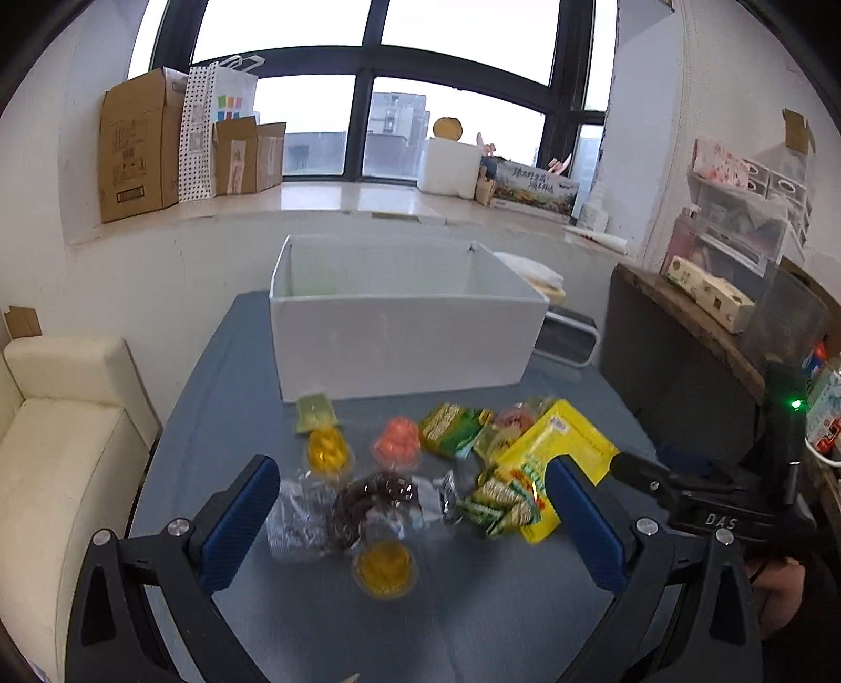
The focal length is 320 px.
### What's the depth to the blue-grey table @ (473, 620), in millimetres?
171 millimetres

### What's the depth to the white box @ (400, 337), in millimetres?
300 millimetres

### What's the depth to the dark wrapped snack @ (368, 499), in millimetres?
233 millimetres

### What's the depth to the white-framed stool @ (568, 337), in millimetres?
426 millimetres

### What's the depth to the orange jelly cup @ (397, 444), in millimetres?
270 millimetres

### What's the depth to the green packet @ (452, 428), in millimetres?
286 millimetres

